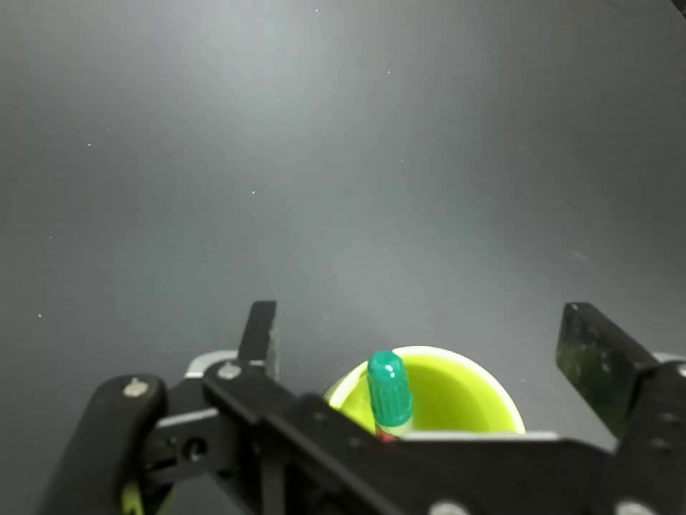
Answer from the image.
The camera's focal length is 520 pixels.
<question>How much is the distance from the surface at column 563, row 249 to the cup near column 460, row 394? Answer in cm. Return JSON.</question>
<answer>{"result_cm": 15}</answer>
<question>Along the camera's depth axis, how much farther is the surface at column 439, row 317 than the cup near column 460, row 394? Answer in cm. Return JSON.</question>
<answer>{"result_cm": 8}</answer>
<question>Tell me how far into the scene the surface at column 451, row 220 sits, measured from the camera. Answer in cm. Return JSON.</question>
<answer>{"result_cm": 34}</answer>
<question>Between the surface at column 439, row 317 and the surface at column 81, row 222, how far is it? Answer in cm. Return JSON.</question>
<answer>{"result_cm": 23}</answer>
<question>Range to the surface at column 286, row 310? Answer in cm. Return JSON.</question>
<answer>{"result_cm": 32}</answer>
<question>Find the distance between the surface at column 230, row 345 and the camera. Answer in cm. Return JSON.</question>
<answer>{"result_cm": 31}</answer>
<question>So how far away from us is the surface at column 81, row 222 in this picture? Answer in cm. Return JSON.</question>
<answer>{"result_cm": 32}</answer>
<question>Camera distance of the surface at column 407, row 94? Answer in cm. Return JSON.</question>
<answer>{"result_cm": 37}</answer>
